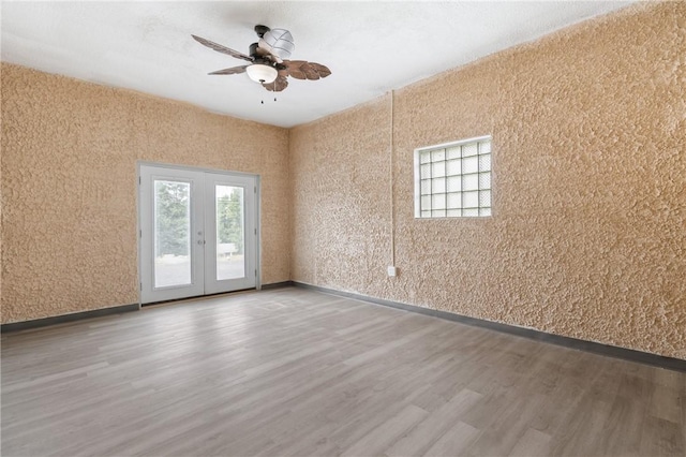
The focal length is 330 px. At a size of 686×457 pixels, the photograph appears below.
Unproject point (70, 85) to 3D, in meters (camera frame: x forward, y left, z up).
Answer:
(3.88, 3.24, 1.70)

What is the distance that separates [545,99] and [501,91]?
17.2 inches

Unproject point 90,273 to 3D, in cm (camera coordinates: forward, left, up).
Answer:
(402, 310, -55)

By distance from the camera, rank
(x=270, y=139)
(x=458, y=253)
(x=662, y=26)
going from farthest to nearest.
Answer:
(x=270, y=139), (x=458, y=253), (x=662, y=26)

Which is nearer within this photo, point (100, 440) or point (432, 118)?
point (100, 440)

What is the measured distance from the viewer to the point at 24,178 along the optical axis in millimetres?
3594

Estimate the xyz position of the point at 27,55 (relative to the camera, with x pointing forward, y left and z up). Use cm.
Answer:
(334, 323, 177)

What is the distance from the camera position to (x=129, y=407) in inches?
78.5

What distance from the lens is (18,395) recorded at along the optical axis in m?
2.15

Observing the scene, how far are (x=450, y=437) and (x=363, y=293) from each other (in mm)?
3089

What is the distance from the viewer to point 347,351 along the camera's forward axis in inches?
113

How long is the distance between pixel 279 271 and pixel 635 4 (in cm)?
546

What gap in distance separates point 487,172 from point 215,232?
4.00m

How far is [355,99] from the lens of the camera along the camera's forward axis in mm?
4652

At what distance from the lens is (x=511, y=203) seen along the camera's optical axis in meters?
3.28

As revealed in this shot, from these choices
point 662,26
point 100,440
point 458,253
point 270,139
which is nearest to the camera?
point 100,440

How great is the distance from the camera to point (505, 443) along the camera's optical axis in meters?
1.66

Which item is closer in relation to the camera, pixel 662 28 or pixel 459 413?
pixel 459 413

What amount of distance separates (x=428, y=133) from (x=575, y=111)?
1498mm

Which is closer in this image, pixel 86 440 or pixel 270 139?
pixel 86 440

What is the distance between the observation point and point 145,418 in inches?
73.7

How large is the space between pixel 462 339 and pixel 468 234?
1.13 metres

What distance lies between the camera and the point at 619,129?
8.80 feet
